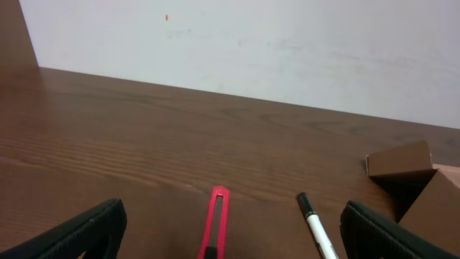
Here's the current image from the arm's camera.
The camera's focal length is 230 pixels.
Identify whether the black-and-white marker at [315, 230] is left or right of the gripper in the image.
Right.
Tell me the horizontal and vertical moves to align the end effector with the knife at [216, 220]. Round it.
1 inch to the left; 6 inches down.
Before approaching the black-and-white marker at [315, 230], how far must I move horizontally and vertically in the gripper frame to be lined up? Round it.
Shift 4 inches right and 6 inches down.
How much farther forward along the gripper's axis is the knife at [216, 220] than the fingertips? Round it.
Approximately 5 inches.
